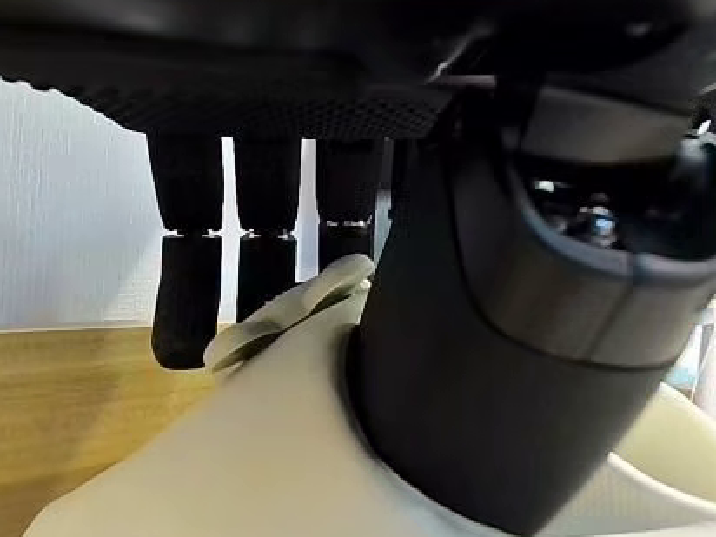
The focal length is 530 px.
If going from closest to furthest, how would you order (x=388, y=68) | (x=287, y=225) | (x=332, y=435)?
1. (x=388, y=68)
2. (x=332, y=435)
3. (x=287, y=225)

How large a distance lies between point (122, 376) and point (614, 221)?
0.179 metres

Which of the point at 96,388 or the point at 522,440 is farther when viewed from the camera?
the point at 96,388

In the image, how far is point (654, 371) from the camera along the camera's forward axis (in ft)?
0.219

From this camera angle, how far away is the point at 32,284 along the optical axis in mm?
186

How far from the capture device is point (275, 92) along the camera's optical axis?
6.5 centimetres

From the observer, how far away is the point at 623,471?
0.100 meters

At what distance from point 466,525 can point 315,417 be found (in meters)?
0.026

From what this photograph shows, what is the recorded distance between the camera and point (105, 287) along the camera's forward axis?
204mm

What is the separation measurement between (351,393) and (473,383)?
0.081 ft

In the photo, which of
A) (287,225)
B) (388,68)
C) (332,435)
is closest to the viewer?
(388,68)

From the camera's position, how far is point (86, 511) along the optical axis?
7.9 centimetres

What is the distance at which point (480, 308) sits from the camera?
62 millimetres

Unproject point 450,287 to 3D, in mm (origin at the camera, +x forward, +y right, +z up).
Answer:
(64, 11, -2)

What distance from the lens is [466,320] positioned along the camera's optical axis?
6.4cm

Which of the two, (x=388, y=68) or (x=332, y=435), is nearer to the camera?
(x=388, y=68)

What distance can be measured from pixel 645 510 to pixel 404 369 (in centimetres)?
5.7

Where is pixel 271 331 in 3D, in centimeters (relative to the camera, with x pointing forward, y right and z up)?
(11.5, -1.9, -1.3)

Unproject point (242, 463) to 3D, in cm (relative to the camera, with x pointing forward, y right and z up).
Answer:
(8.1, -1.8, -2.9)

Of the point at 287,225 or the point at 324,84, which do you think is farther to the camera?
the point at 287,225

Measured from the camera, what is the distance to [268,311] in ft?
0.388

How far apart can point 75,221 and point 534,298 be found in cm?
18.7
